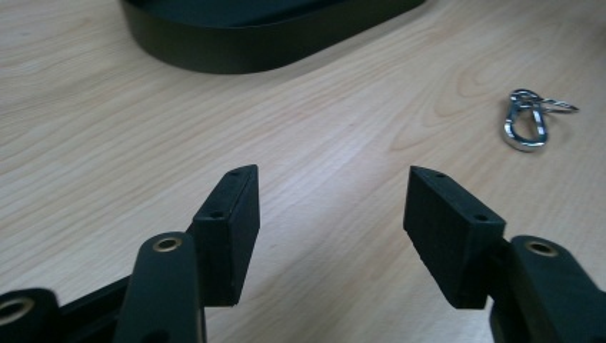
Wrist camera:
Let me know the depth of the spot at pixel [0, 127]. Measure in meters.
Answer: 0.157 meters.
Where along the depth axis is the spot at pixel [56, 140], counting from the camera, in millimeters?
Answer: 155 millimeters.
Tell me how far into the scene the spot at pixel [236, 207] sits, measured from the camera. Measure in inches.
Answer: 3.0 inches.
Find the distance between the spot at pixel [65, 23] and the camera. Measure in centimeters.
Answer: 21.5 centimeters.
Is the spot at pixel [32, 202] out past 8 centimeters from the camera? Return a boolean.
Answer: True
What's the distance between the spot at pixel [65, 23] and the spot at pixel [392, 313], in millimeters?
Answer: 273 millimeters.
